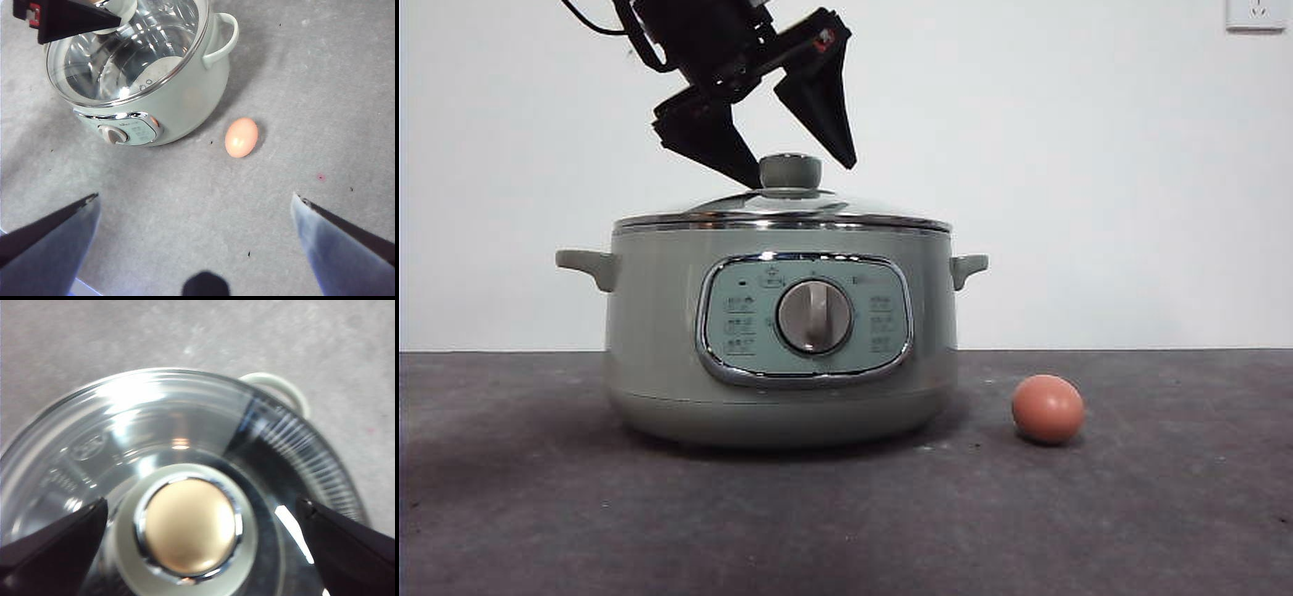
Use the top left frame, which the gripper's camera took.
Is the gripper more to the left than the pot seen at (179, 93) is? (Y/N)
N
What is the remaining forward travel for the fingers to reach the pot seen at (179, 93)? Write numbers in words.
nine inches
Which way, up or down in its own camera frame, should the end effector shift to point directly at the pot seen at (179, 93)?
up
